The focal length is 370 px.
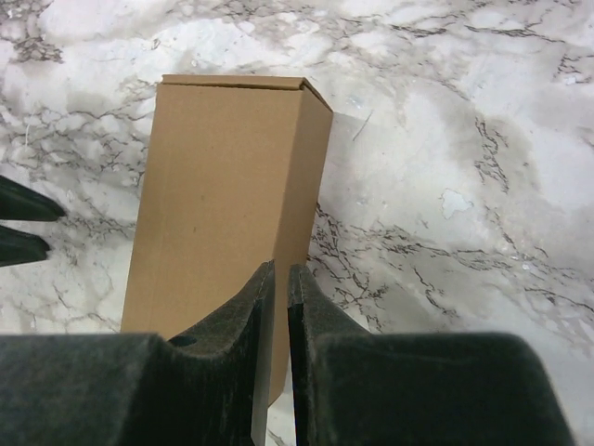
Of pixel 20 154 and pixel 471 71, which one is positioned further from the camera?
pixel 20 154

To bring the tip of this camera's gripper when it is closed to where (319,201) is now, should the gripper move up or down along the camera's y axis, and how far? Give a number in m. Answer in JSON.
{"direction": "up", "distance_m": 0.033}

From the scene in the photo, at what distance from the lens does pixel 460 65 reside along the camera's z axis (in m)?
0.199

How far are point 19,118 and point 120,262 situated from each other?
180 mm

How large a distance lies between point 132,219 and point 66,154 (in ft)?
0.309

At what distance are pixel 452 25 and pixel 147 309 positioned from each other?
0.773 feet

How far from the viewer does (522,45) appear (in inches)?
7.42

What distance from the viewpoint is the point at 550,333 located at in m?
0.182

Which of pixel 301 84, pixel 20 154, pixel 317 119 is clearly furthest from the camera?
pixel 20 154

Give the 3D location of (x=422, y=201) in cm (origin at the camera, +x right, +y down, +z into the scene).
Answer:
(7.0, -1.3, 20.5)

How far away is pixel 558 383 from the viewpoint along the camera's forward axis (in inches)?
7.12

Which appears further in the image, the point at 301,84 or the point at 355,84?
the point at 355,84

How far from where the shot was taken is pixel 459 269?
198 mm

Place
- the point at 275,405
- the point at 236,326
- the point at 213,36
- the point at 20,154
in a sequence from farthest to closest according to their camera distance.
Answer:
the point at 20,154
the point at 213,36
the point at 275,405
the point at 236,326

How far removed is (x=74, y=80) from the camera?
0.309 metres

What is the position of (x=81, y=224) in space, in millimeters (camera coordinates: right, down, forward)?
(-182, 0, 303)

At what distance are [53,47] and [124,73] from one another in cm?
9.2

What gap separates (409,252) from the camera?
0.208 meters

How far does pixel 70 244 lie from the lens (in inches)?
12.12

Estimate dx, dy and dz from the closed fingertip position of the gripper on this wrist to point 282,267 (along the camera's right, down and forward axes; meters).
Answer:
(-0.002, 0.004, 0.046)

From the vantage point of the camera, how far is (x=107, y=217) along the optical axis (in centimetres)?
29.2

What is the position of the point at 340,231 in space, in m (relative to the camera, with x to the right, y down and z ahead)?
(0.025, 0.004, 0.222)

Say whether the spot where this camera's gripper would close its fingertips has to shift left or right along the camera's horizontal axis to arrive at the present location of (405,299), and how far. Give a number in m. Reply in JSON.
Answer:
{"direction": "right", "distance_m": 0.067}

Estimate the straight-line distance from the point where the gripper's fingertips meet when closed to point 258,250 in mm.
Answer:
38

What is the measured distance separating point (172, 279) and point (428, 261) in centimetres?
14.4

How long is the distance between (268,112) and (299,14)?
9.6cm

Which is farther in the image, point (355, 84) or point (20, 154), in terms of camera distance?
point (20, 154)
